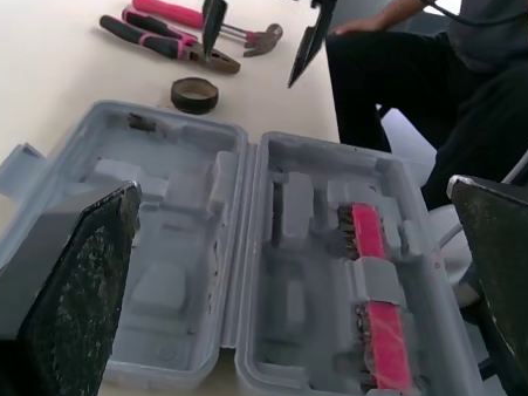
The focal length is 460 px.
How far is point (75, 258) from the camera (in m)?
0.068
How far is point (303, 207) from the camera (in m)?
0.286
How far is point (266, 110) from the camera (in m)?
0.404
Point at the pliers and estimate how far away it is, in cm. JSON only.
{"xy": [144, 31], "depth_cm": 46.5}
